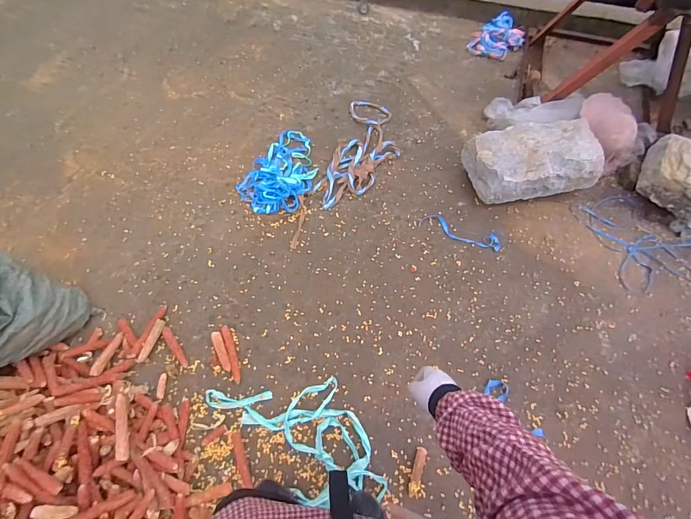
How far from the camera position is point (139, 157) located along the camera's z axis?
1.854m

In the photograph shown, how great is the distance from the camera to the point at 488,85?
2.076 meters

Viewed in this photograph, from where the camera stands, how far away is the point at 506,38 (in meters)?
2.282

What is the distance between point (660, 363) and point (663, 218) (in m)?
0.683

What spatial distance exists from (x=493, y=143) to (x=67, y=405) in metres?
1.913

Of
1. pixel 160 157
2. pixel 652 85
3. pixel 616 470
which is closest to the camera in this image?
pixel 616 470

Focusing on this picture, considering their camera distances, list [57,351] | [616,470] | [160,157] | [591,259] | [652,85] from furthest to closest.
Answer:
[652,85], [160,157], [591,259], [57,351], [616,470]

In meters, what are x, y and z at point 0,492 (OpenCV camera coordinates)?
(-0.926, 0.624, 0.982)

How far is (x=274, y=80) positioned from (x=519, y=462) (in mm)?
2251

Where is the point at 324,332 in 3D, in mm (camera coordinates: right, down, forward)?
(-82, 284, 1424)

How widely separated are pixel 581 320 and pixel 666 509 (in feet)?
2.088

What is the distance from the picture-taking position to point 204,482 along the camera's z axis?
1.204 metres

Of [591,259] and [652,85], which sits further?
[652,85]

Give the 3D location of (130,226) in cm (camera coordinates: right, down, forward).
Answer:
(-97.6, -15.0, 165.9)

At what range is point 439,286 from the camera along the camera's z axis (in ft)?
4.947

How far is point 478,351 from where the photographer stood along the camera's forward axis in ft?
4.564

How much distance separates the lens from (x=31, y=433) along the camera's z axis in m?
1.108

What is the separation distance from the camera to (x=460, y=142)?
6.159 ft

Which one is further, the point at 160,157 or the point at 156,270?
the point at 160,157

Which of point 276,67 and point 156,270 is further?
point 276,67

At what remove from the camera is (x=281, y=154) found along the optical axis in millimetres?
1829

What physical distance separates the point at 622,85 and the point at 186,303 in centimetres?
265.9

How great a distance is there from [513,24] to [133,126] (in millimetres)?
2377
